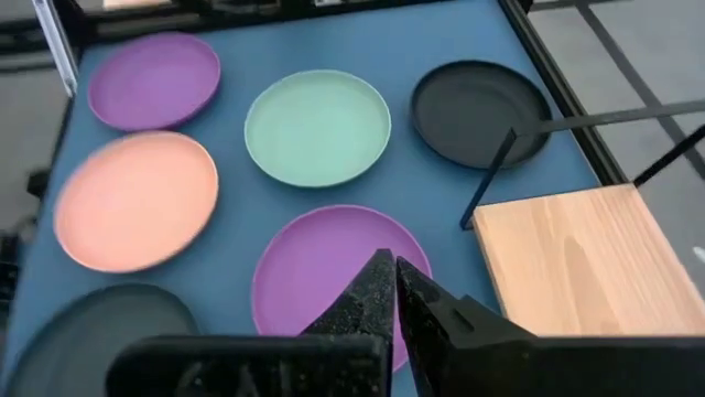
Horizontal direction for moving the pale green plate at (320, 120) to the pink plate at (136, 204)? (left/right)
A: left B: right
A
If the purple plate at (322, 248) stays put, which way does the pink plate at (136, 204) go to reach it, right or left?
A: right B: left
A
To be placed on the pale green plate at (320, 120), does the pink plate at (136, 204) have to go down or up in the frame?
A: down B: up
B
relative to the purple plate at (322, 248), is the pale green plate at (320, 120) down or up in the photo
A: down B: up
B
